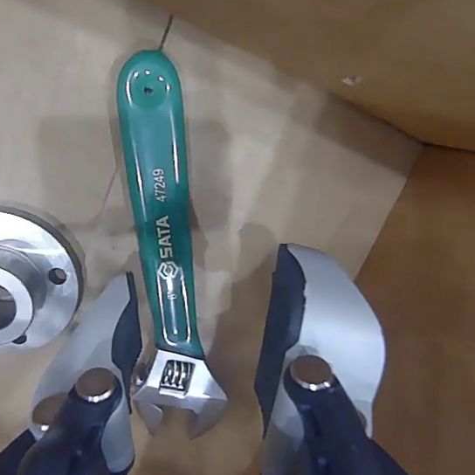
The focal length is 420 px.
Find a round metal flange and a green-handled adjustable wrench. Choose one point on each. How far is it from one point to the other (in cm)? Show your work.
Round metal flange: pixel (0, 280), depth ≈ 13.8 cm
Green-handled adjustable wrench: pixel (151, 111), depth ≈ 13.2 cm
Offset across the image ≈ 7.4 cm
Depth offset = 13.8 - 13.2 = 0.6 cm
Total distance = sqrt(offset across the image^2 + depth offset^2) = sqrt(7.4^2 + 0.6^2) = 7.4 cm
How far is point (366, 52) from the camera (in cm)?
9.4
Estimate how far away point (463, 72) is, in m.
0.081
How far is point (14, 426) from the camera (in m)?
0.182
